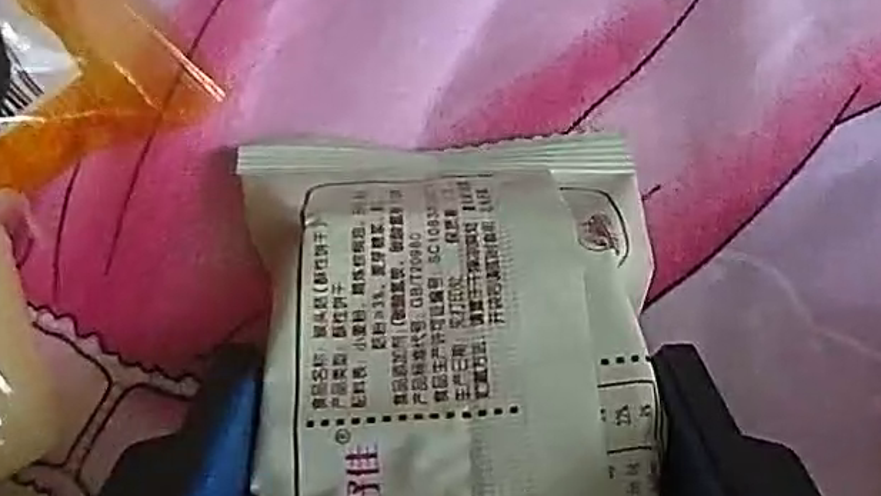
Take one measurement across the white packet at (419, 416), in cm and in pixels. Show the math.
Real size ≈ 4.9 cm
Edge pixels: (260, 422), (658, 407)
Size in pixels = √((658 − 260)² + (422 − 407)²) = 398 px
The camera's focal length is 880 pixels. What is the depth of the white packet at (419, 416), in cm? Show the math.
Distance from the camera = focal length × real size / size in pixels = 880 × 4.9 / 398 = 10.8 cm
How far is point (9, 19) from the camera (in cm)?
12.0
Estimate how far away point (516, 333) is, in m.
0.110
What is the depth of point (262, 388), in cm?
10.7
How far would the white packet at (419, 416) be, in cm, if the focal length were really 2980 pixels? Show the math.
Distance from the camera = focal length × real size / size in pixels = 2980 × 4.9 / 398 = 36.7 cm
